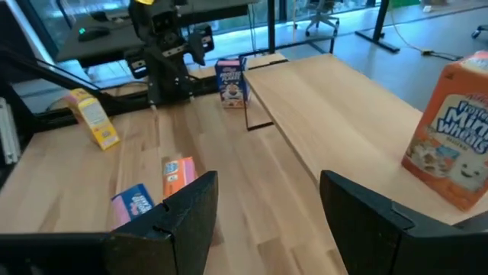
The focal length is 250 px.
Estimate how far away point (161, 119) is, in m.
0.646
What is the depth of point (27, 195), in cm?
48.1
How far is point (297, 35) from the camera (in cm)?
337.3
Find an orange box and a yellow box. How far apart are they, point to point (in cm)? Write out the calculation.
Orange box: at (446, 155), depth ≈ 22.5 cm
Yellow box: at (84, 104), depth ≈ 49.5 cm
Difference in the image plane ≈ 52.0 cm
Depth difference = 49.5 - 22.5 = 27.0 cm
Straight-line distance = √(difference in the image plane² + depth difference²) = √(52.0² + 27.0²) = 58.6 cm
